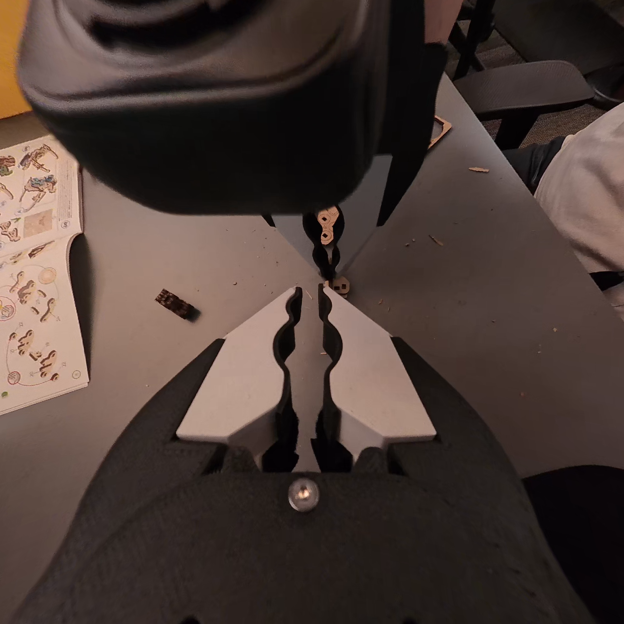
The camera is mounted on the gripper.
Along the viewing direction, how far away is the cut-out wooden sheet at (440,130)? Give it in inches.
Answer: 10.1 inches
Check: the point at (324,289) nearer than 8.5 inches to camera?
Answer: yes
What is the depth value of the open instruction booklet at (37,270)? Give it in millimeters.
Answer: 220 millimeters
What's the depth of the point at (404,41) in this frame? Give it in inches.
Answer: 3.1 inches
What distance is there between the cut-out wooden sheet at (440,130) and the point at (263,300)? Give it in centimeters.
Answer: 23.9 centimeters
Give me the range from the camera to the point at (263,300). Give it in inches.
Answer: 8.4 inches
